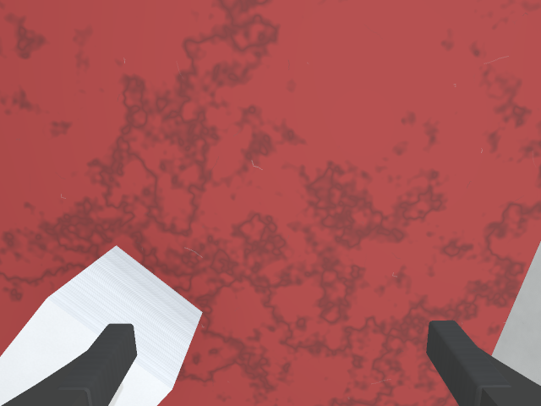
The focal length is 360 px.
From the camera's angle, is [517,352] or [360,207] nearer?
[360,207]

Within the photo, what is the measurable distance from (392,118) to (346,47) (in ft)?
0.134

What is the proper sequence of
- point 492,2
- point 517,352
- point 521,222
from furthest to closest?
point 517,352 → point 521,222 → point 492,2

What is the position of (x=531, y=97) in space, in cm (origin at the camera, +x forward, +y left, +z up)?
(17.4, -12.6, 5.1)

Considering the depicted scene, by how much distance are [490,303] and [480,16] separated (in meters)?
0.147

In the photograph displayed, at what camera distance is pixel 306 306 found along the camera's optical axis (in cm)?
20.0

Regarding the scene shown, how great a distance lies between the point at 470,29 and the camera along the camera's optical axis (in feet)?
0.549

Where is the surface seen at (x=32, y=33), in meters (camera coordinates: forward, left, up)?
(0.171, 0.114, 0.081)

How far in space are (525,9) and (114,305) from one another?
9.04 inches

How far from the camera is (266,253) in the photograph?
19.3cm

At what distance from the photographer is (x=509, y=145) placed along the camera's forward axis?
17.9cm

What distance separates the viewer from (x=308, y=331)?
0.666 ft

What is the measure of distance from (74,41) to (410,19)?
15.9cm

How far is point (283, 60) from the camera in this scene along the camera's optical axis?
6.76 inches

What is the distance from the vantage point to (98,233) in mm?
192

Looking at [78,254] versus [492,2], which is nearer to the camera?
[492,2]

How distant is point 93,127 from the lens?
0.180 metres
